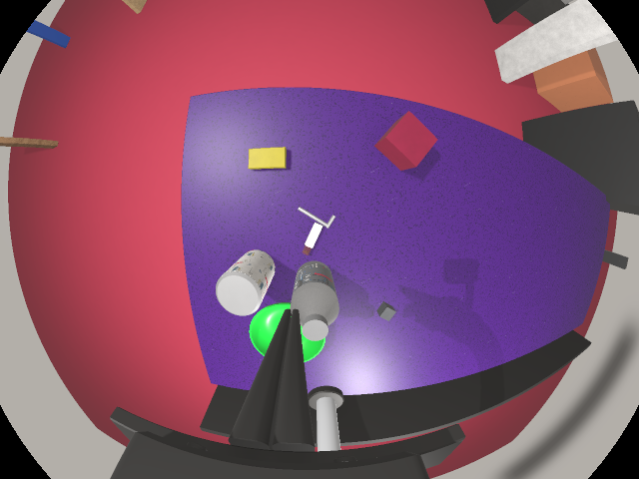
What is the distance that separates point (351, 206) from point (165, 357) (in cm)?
165.9

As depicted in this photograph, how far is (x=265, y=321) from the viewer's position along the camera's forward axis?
407 millimetres

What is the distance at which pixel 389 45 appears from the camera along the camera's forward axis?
83.0 cm

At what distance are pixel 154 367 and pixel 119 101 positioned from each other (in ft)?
6.252

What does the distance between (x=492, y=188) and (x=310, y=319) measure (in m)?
0.456

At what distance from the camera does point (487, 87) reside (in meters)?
0.869

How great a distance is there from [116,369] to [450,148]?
272.8 centimetres

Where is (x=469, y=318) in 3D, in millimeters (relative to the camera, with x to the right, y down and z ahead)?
(367, 194, 437)

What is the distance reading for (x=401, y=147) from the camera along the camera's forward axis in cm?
29.7

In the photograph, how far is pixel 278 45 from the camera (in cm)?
82.2

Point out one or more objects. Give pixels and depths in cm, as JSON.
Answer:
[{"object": "block", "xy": [268, 158], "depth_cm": 33.9}, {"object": "cube", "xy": [406, 142], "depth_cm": 29.5}, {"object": "can", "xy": [246, 282], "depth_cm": 27.1}, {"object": "plug", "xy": [312, 238], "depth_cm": 37.3}, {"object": "bottle", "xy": [315, 299], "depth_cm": 26.7}, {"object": "hex key", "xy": [317, 219], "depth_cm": 37.4}]

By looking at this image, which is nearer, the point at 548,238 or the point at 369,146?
the point at 369,146

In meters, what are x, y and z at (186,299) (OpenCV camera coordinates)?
(-0.751, 0.340, 1.077)

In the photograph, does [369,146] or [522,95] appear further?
[522,95]

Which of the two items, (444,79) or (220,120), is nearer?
(220,120)

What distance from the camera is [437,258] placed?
40.2 cm

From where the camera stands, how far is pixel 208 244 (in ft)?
1.255

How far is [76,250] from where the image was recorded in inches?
39.04
